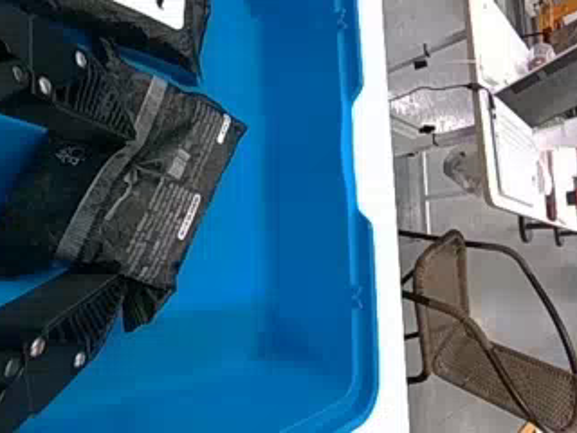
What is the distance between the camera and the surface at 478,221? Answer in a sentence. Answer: In camera coordinates, the surface at 478,221 has a depth of 282.4 cm.
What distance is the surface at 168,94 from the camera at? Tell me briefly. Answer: The depth at the surface at 168,94 is 18.8 cm.
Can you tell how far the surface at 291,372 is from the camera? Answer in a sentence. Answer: The camera sees the surface at 291,372 at a depth of 26.1 cm.
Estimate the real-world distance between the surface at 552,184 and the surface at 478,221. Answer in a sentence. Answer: As the crow flies, the surface at 552,184 to the surface at 478,221 is 165.6 cm.
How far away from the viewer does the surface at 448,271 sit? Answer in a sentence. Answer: The photo places the surface at 448,271 at a depth of 131.0 cm.
